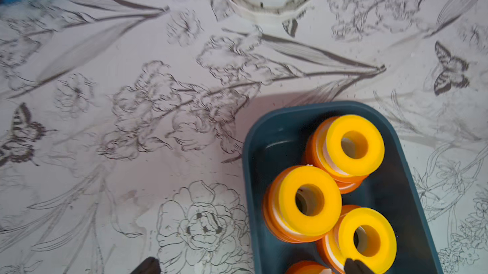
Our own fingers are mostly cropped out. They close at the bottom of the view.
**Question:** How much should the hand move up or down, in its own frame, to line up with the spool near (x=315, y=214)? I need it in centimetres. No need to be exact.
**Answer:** down 7

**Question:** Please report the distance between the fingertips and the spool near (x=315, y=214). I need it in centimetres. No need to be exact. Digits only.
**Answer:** 13

